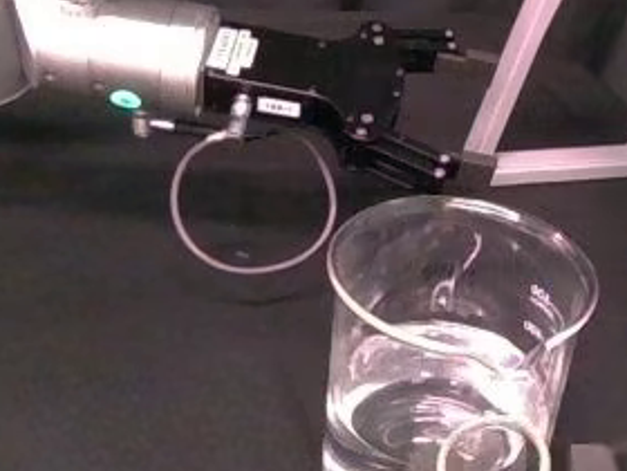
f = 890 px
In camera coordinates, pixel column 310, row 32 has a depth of 0.849 metres.
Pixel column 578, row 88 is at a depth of 0.779 metres.
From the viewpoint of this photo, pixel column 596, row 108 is 0.747 metres away.
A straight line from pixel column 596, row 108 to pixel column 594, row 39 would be 0.254 metres long.
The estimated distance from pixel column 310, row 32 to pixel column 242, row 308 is 0.437 metres.
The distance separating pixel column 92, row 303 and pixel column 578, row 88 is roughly 0.493 metres.
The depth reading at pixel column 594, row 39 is 0.963 metres.
